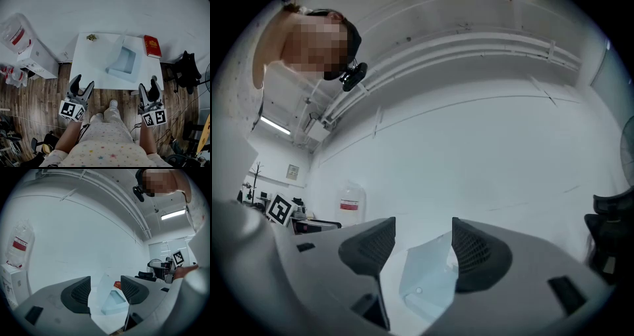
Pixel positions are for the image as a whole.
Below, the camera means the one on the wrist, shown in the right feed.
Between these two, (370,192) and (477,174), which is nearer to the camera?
(477,174)

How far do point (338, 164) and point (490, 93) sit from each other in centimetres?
257.9

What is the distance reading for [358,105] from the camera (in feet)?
6.717

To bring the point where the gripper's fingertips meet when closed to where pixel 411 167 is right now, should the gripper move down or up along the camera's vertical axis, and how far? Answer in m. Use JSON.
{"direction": "up", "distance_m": 0.056}

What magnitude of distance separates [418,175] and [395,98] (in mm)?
1518

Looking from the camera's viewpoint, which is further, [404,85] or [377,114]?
[404,85]

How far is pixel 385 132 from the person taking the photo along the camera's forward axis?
4.020 ft

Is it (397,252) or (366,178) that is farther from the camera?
(366,178)

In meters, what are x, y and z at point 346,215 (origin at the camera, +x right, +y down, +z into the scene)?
(-0.755, 0.487, 0.800)

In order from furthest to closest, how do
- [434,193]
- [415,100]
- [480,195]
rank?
[415,100], [434,193], [480,195]

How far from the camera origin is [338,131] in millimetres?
2104

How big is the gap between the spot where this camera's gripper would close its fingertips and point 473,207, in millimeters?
682

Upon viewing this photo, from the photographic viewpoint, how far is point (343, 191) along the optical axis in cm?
84.0

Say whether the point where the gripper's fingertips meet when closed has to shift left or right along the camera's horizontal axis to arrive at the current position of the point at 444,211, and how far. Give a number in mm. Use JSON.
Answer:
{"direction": "right", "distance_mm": 178}

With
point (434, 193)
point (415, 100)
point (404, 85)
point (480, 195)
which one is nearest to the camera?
point (480, 195)

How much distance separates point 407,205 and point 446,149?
0.595 meters

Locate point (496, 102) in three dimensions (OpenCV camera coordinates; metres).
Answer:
(0.789, -0.696, 0.805)

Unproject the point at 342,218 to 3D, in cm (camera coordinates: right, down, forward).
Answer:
(-78.9, 51.6, 76.9)

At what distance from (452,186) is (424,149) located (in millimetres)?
427

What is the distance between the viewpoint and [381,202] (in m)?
0.926

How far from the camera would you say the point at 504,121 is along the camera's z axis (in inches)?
28.39

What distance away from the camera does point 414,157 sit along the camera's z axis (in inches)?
37.08

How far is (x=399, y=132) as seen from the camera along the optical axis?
1129mm

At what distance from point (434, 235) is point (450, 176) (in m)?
0.474

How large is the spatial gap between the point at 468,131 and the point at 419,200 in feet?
2.454

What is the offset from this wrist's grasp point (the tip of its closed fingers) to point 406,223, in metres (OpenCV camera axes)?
(-0.126, 0.422, 0.660)

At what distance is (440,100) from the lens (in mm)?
1061
